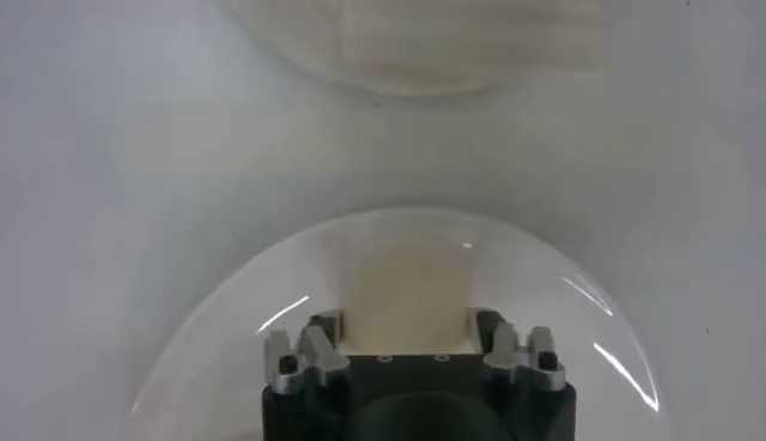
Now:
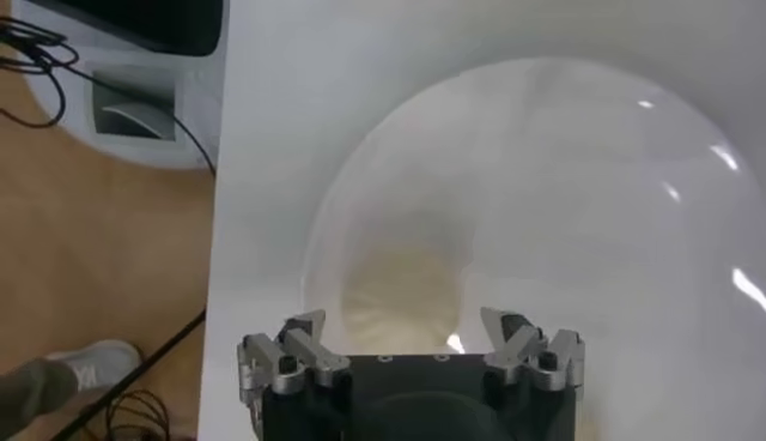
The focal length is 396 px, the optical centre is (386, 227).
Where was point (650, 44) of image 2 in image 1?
[494, 166]
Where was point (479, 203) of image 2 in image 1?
hidden
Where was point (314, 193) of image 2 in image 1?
[130, 390]
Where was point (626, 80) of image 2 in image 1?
[469, 219]
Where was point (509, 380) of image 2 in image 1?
on the gripper
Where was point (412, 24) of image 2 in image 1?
[226, 174]
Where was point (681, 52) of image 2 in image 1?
[527, 170]
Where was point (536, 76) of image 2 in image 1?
[370, 227]
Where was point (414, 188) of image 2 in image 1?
[250, 371]
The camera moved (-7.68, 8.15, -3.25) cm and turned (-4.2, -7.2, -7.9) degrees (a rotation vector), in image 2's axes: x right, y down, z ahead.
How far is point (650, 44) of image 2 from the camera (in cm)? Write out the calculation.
Match in image 1: (494, 166)
Lens distortion: small
With the camera's turn undone = (494, 166) rotated by (4.2, 7.2, 7.9) degrees = (561, 152)
Disparity in y = 152 − 44 = 108 px
Pixels from centre = 152 − 227 = -75 px
Depth = (focal length × move down − pixels from centre × move ahead) ÷ disparity = (396 × 8.15 − (-75) × (-3.25)) ÷ 108 = (3227.4 − 243.75) ÷ 108 = 2983.65 ÷ 108 = 27.6 cm
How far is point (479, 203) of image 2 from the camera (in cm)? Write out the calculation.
Match in image 1: hidden, so can't triangulate
Estimated depth ≈ 27.3 cm
